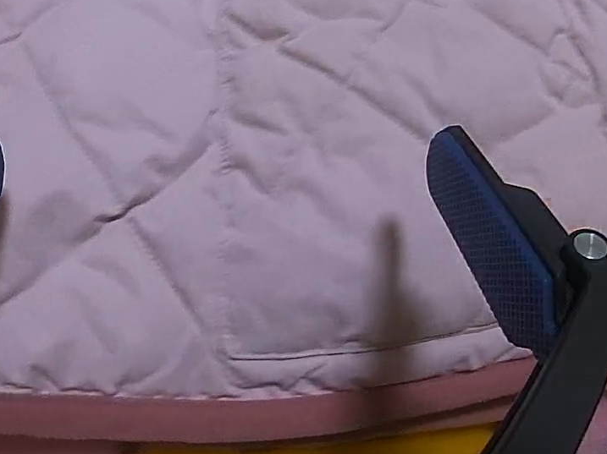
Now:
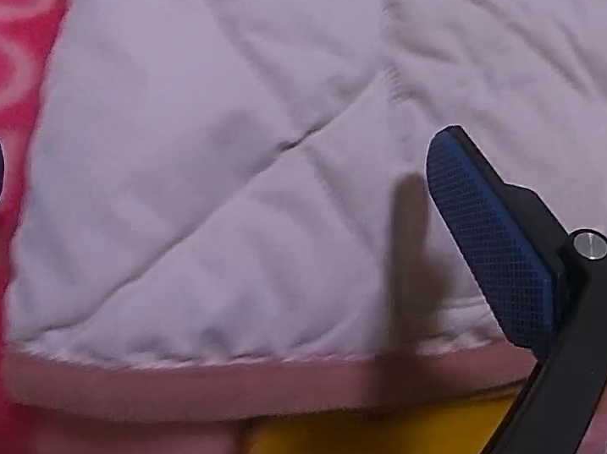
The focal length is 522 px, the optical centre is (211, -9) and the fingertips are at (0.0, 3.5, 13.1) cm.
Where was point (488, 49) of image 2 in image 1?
[322, 116]
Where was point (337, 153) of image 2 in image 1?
[154, 224]
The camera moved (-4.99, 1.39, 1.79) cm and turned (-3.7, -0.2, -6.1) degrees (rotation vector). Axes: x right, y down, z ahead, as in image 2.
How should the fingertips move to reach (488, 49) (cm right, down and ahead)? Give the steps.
Same point in image 1: (322, 116)
Lens distortion: too large to triangulate
Depth ≈ 13.6 cm
Right of the camera ≈ 8.1 cm
Down from the camera ≈ 1.7 cm
From the fingertips = (right, down, depth) - fingertips = (8.1, 1.7, 13.6) - (0.0, 3.5, 13.1) = (8.1, -1.8, 0.5) cm
Would closing now pinch that exact spot? no
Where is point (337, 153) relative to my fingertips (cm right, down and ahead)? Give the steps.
Same point in image 1: (154, 224)
Lens distortion: significant, but it mostly cancels in the depth
With the camera's turn undone = (154, 224) rotated by (3.7, 0.2, 6.1) degrees = (135, 178)
Shift in x = 135 - 337 = -202 px
Pixels from centre = 135 - 211 = -76 px
Depth = (focal length · move right - pixels from centre · move ahead) / shift = (522 · (-4.99) - (-76) · 1.79) / (-202) = (-2604.78 - (-136.04)) / (-202) = -2468.74 / (-202) = 12.2 cm
Right of the camera ≈ 3.1 cm
Down from the camera ≈ 4.0 cm
From the fingertips = (right, down, depth) - fingertips = (3.1, 4.0, 12.2) - (0.0, 3.5, 13.1) = (3.1, 0.5, -0.9) cm
Would closing now pinch that exact spot? maybe
